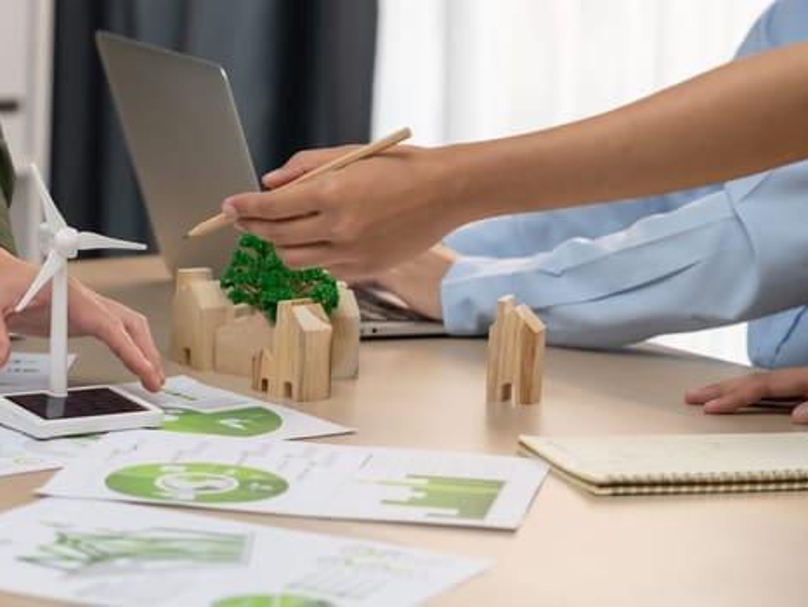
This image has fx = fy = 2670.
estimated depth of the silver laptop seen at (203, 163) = 187 cm.
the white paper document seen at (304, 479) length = 25 cm.
